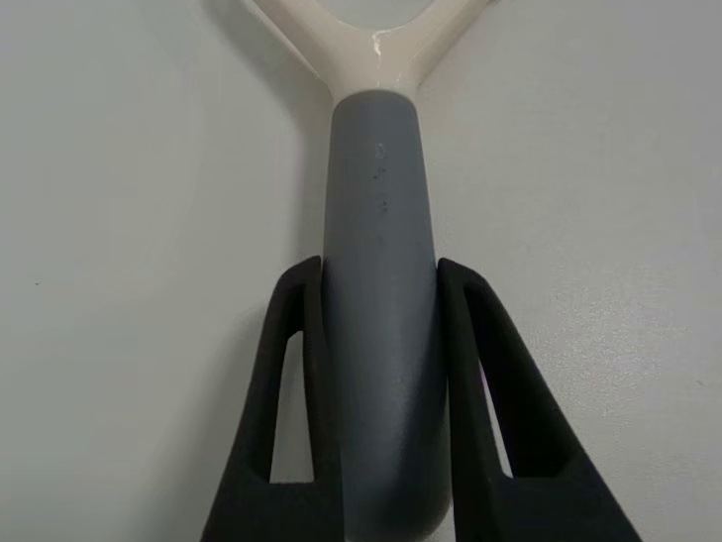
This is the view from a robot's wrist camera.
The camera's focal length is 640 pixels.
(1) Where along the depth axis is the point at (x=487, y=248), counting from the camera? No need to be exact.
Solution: 14 cm
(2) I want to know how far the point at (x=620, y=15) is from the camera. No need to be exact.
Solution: 17 cm
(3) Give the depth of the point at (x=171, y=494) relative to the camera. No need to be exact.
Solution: 12 cm
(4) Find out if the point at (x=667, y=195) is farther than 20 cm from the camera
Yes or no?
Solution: No
